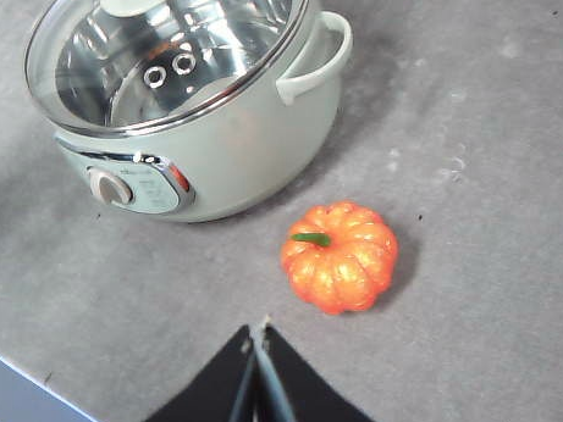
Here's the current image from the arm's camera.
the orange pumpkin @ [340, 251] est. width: 7.5 cm
